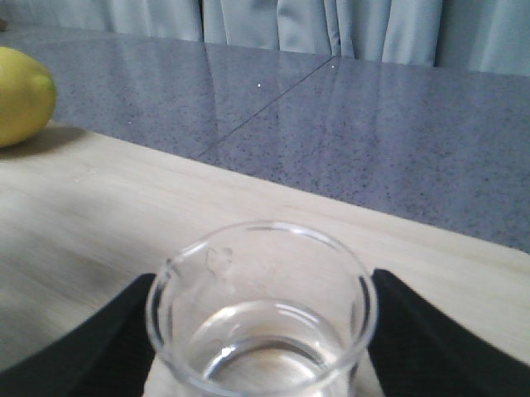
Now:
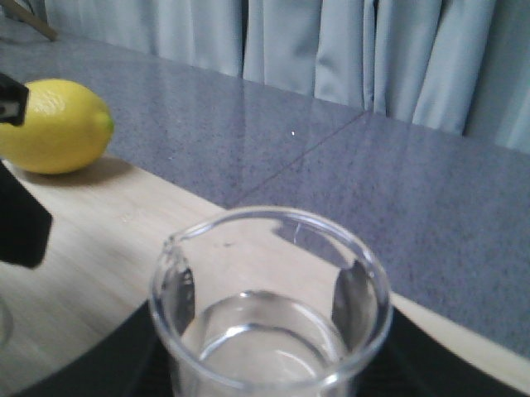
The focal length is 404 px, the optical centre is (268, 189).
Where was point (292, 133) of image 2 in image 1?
[258, 85]
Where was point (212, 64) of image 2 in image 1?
[171, 33]
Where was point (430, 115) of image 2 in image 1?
[398, 51]
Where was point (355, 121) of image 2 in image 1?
[323, 67]
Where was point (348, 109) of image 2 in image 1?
[315, 57]
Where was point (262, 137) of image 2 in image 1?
[227, 93]
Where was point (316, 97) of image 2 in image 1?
[282, 49]
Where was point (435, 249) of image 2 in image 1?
[412, 170]
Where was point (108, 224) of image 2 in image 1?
[59, 186]
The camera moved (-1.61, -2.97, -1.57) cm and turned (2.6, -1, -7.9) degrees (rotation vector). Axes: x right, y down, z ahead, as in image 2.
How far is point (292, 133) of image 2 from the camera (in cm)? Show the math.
Match in image 1: (258, 85)
Lens distortion: small
With the camera's turn undone = (258, 85) rotated by (-2.6, 1, 7.9) degrees = (278, 104)
Shift in y = 104 - 133 = -29 px
Pixels from centre = 104 - 189 = -85 px
Depth = (focal length * move down - pixels from centre * move ahead) / shift = (404 * (-2.97) - (-85) * (-1.57)) / (-29) = (-1199.88 - 133.45) / (-29) = -1333.33 / (-29) = 46.0 cm
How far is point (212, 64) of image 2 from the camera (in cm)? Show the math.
Match in image 1: (171, 33)
Lens distortion: small
With the camera's turn undone = (171, 33) rotated by (-2.6, 1, 7.9) degrees = (201, 43)
Shift in y = 43 - 64 = -21 px
Pixels from centre = 43 - 189 = -146 px
Depth = (focal length * move down - pixels from centre * move ahead) / shift = (404 * (-2.97) - (-146) * (-1.57)) / (-21) = (-1199.88 - 229.22) / (-21) = -1429.1 / (-21) = 68.1 cm
